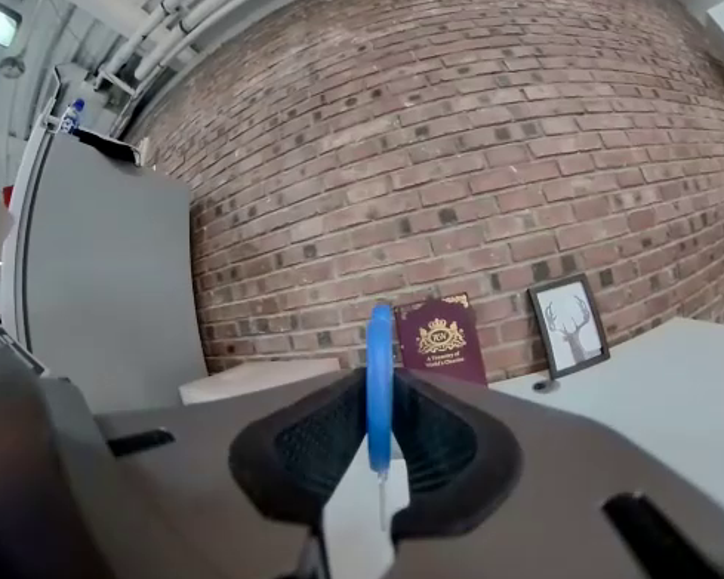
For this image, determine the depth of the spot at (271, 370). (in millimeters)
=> 544 mm
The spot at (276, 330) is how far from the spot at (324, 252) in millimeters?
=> 276 mm
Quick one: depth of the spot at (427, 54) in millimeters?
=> 449 mm
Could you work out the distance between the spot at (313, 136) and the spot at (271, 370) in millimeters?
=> 666 mm
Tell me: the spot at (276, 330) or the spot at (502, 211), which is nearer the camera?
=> the spot at (502, 211)
